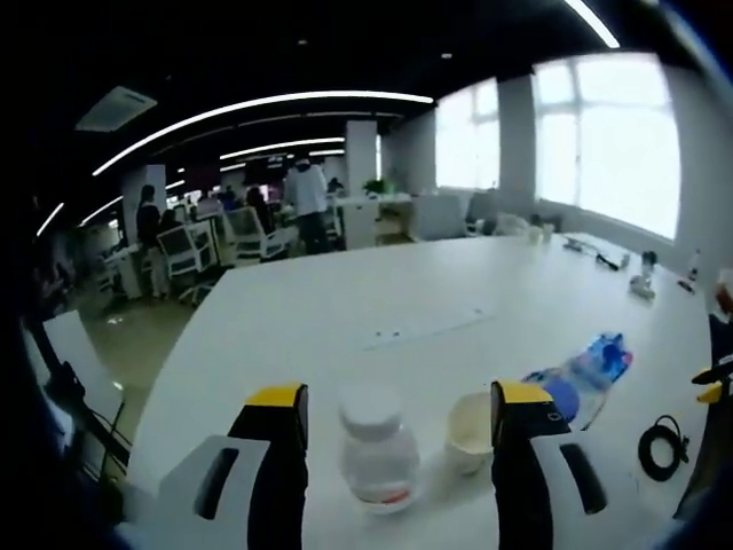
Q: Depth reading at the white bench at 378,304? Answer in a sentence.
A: The depth is 1.9 feet.
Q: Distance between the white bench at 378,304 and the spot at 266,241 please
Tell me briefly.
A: 7.1 feet
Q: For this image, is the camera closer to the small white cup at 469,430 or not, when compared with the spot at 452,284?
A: yes
